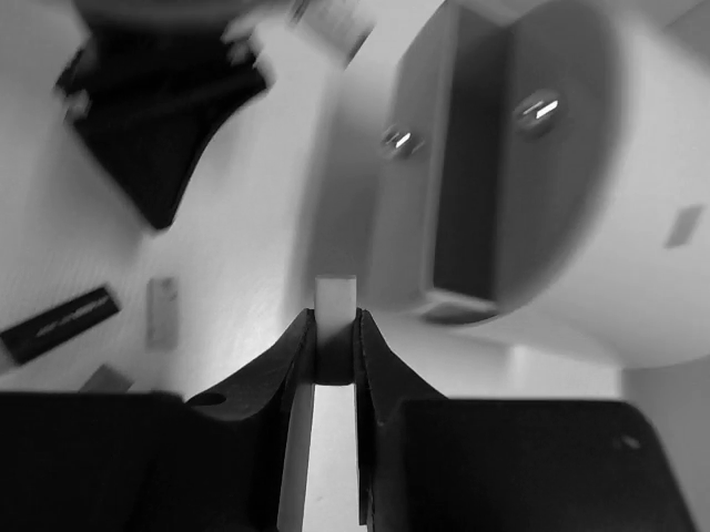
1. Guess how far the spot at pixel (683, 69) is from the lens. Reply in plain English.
The depth is 24.6 cm.
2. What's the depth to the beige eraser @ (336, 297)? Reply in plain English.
Approximately 13.7 cm.
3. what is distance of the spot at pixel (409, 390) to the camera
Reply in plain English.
About 8.1 cm from the camera.
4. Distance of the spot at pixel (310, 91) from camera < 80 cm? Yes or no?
yes
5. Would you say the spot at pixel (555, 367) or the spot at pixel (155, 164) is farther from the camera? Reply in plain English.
That's the spot at pixel (555, 367).
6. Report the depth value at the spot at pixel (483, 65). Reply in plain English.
It's roughly 33.8 cm from the lens.
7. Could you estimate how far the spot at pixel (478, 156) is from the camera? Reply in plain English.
32.4 cm or so.
